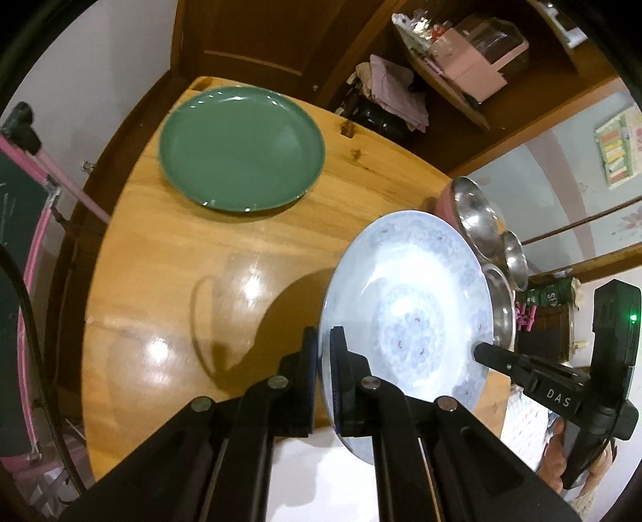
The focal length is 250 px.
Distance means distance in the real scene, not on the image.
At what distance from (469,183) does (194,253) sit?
0.355 metres

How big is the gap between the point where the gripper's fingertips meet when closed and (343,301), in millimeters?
24

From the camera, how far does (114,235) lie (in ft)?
0.544

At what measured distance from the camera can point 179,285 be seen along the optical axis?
0.185m

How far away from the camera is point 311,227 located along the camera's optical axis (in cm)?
24.7

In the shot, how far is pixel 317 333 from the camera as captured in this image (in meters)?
0.114

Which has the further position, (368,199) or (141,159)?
(368,199)

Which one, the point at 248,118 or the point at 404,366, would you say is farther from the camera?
the point at 248,118

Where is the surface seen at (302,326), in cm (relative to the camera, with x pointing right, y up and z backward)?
(-1.5, -4.9, -22.2)

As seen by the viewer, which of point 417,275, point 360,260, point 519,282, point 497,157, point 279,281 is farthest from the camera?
point 497,157

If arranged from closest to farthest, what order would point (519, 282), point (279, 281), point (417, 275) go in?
point (417, 275) < point (279, 281) < point (519, 282)

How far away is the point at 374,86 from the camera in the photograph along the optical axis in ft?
2.245

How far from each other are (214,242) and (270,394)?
16.8cm

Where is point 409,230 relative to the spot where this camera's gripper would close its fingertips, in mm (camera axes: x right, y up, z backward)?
(63, 64, -32)

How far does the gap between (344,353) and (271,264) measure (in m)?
0.142

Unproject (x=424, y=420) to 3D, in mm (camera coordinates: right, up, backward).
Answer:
(34, -47, -63)

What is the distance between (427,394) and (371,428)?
13.4cm

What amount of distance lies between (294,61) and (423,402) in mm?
1344

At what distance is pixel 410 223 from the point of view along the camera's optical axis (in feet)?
0.521

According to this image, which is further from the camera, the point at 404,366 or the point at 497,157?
the point at 497,157

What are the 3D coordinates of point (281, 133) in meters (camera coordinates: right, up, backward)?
(-0.042, 0.156, -0.245)

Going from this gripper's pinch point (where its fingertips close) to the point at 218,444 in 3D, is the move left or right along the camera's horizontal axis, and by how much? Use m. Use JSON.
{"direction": "left", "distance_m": 0.031}

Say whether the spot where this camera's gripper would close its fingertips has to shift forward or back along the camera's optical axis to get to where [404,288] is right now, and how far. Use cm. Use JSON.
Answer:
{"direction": "forward", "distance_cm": 4.0}

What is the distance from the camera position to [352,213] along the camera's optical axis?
0.272 metres

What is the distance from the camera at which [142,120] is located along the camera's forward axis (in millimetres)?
772

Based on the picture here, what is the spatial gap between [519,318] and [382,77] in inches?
84.59

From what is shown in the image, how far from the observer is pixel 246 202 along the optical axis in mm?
212
